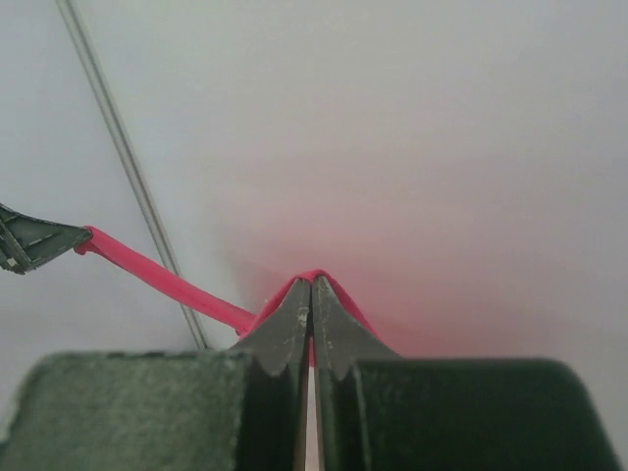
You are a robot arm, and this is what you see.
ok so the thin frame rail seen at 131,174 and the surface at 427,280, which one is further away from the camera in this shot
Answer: The thin frame rail seen at 131,174
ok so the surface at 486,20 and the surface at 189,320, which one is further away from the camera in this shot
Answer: The surface at 189,320
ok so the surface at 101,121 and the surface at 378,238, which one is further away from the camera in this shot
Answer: The surface at 101,121
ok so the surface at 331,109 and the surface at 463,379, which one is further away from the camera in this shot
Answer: The surface at 331,109
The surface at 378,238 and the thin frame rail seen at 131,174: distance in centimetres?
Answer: 65.6 cm
